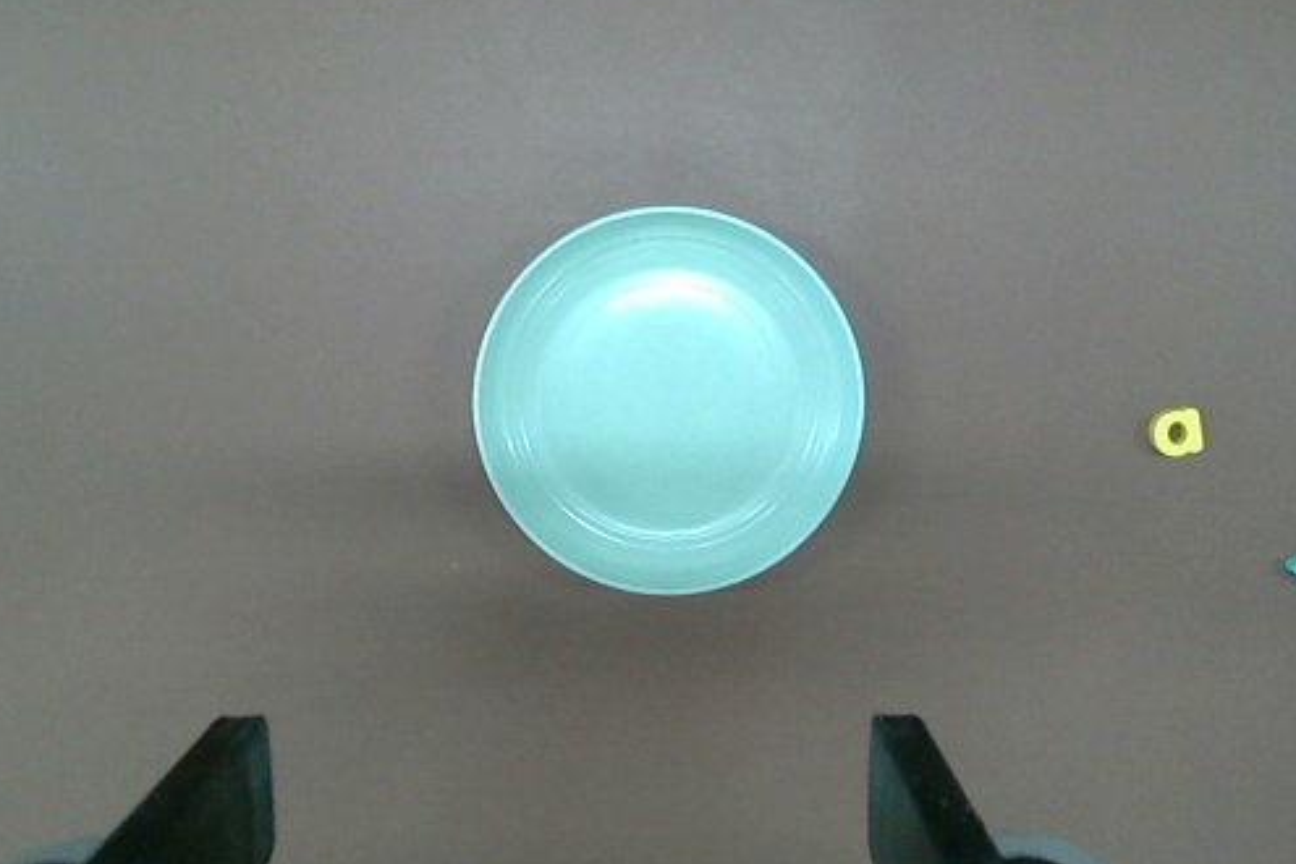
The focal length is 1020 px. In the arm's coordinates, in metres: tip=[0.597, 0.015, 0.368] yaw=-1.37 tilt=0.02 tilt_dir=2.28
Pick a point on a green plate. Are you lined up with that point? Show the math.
Green plate: pixel (671, 401)
Where the gripper would land: (633, 402)
Gap right in the image ≈ 0.019 m
Gap up in the image ≈ 0.000 m
Image right, in the arm's axes = (cos(yaw), sin(yaw)) = (cos(-1.37), sin(-1.37)) = (0.199, -0.980)
Image up, in the arm's axes = (-sin(yaw), cos(yaw)) = (0.980, 0.199)
Move = gap right × image right + gap up × image up = 0.019 × (0.199, -0.980) + 0.000 × (0.980, 0.199) = (0.004, -0.019) m
Goal = tip + move = (0.597, 0.015) + (0.004, -0.019) = (0.601, -0.004) m
Length of the move = √(0.004² + (-0.019)²) = 0.019 m
Lined up (within 0.02 m)? 0.019 < 0.02, so yes
